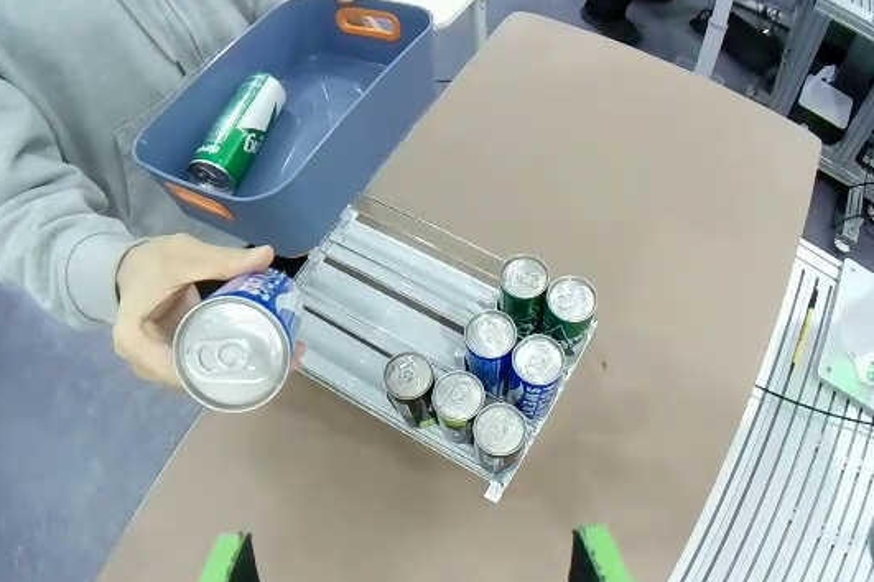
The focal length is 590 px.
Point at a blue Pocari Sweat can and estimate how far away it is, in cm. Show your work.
Position in the image: (491, 331)
Endpoints: (466, 354), (511, 354)
Span in pixels = 511 - 466 = 45 px
Physical span ≈ 4.3 cm
Distance from the camera = focal length × physical span / span in pixels = 590 × 4.3 / 45 = 56.4 cm
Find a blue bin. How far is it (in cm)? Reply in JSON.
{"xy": [353, 64], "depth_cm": 61.5}
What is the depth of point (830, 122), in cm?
154.6
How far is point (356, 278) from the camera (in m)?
0.775
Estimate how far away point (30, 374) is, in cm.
183.0
